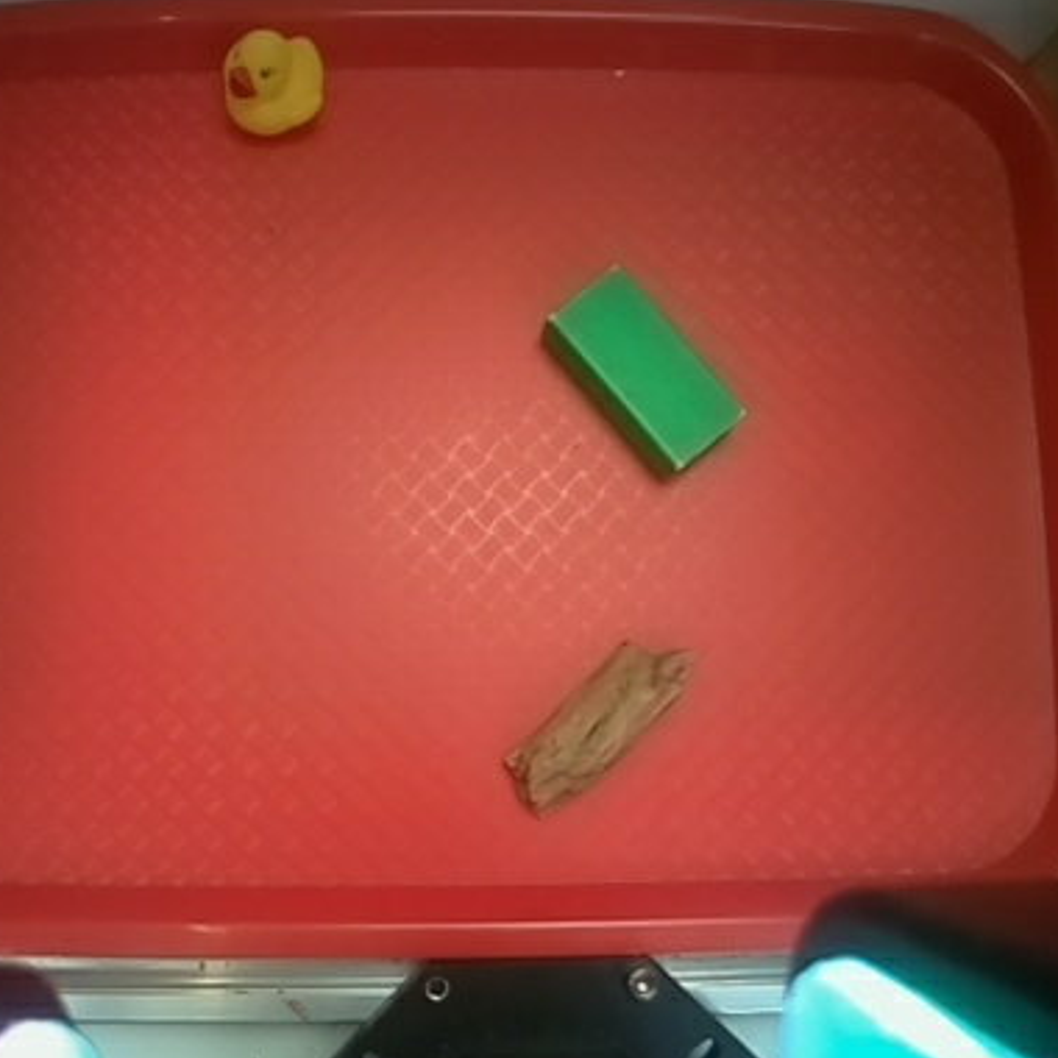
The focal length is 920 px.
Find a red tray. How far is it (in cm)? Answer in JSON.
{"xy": [224, 522], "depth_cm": 30.4}
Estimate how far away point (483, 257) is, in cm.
31.2
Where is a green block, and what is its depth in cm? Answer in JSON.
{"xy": [625, 354], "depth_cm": 29.8}
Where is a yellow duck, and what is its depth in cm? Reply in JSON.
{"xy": [274, 73], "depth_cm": 30.0}
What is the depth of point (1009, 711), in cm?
30.4
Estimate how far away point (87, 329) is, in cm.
30.8
